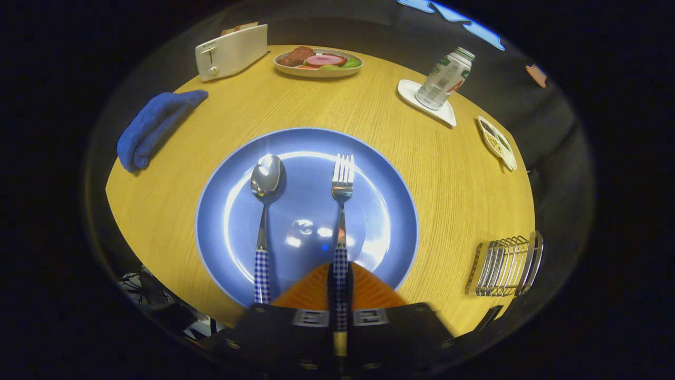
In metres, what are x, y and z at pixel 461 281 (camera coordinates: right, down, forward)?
(0.160, 0.130, 0.162)

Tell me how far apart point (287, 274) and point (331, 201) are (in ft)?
0.30

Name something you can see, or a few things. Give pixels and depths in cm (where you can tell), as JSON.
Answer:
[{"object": "wire cutlery holder", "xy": [503, 267]}, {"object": "blue plate", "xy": [390, 211], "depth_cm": 16.9}, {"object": "small divided dish", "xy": [497, 142]}, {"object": "bottle", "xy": [446, 79]}, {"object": "fork", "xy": [342, 184], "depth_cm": 17.2}, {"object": "spoon", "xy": [266, 182], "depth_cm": 14.8}]

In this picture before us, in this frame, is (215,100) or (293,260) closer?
(293,260)

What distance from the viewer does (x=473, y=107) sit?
1.201ft

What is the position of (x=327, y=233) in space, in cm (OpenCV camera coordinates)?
(-1.4, 3.8, 15.7)

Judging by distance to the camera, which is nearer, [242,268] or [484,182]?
[242,268]

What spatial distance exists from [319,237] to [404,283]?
10.8 cm

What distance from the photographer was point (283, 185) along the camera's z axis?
0.535ft

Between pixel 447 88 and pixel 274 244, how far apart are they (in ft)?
1.26

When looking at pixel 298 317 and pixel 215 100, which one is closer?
pixel 298 317

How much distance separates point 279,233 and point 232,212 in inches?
2.05

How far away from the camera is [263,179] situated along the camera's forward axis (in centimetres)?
14.7

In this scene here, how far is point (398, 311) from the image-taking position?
6.3 cm

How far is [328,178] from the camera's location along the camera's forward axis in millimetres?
175

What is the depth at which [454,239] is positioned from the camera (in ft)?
0.60

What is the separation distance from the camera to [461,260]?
0.568 feet

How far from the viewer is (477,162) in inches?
9.99
